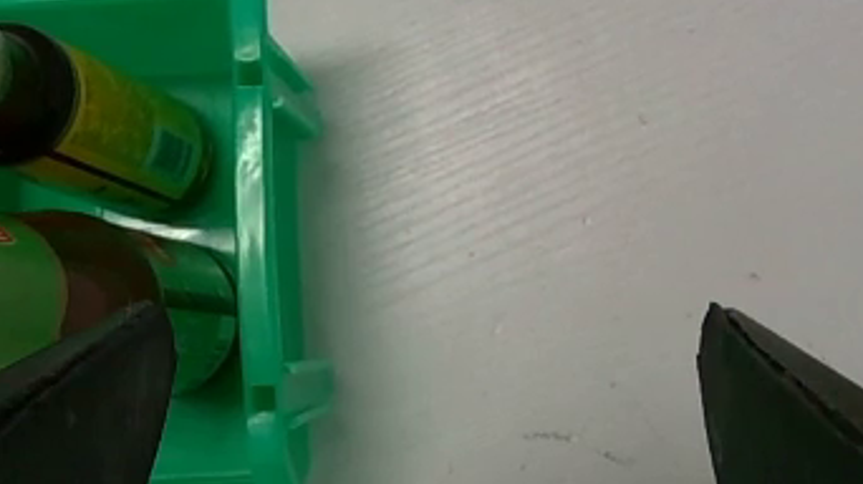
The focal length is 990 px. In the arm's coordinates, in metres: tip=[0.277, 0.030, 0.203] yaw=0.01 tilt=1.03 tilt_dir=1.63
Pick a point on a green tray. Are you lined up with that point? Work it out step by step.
Green tray: pixel (175, 23)
Going straight down, the gripper lands at: (501, 350)
Offset right in the picture ~ -0.095 m
Offset up in the picture ~ 0.094 m
Picture right, in the arm's axes = (cos(yaw), sin(yaw)) = (cos(0.01), sin(0.01)) = (1.000, 0.010)
Picture up, in the arm's axes = (-sin(yaw), cos(yaw)) = (-0.010, 1.000)
Move = offset right * picture right + offset up * picture up = -0.095 * (1.000, 0.010) + 0.094 * (-0.010, 1.000) = (-0.096, 0.093) m
Target = tip + move = (0.277, 0.030) + (-0.096, 0.093) = (0.181, 0.123) m
Length of the move = sqrt((-0.096)**2 + 0.093**2) = 0.134 m
Lined up (within 0.02 m)? 0.134 >= 0.02, so no
